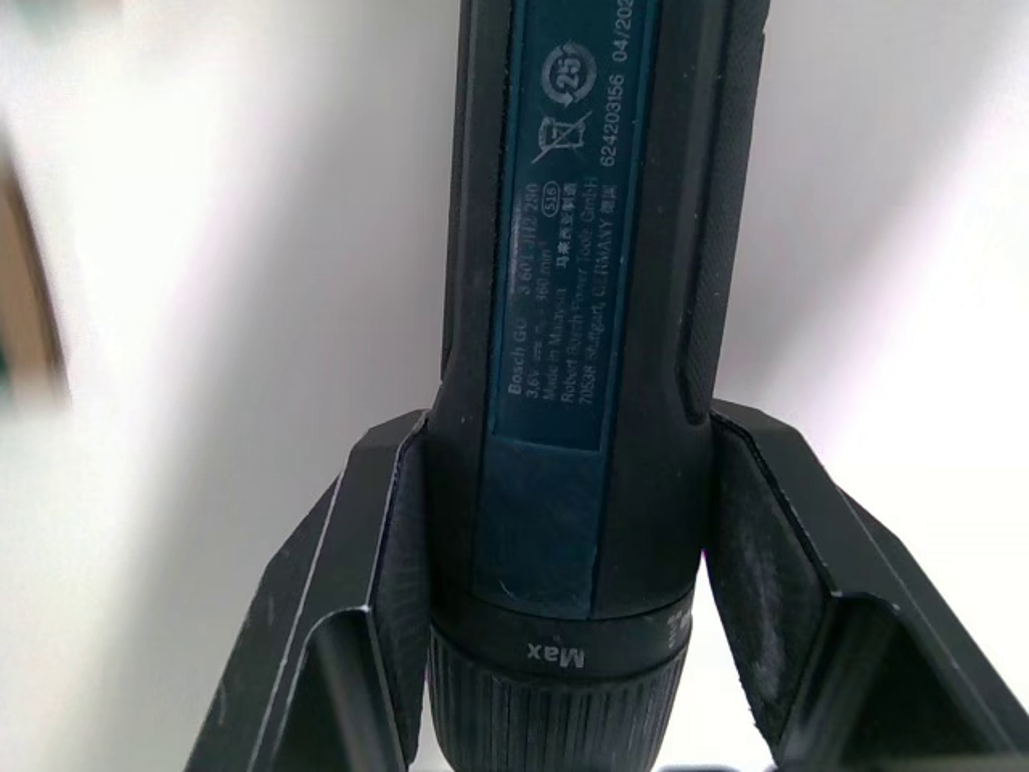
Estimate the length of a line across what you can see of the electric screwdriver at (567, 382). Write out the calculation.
True size ≈ 3.3 cm
Endpoints: (442, 372), (711, 394)
Size in pixels = √((711 − 442)² + (394 − 372)²) = 270 px
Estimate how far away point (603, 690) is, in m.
0.080
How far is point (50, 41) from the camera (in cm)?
11.0
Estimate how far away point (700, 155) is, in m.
0.067
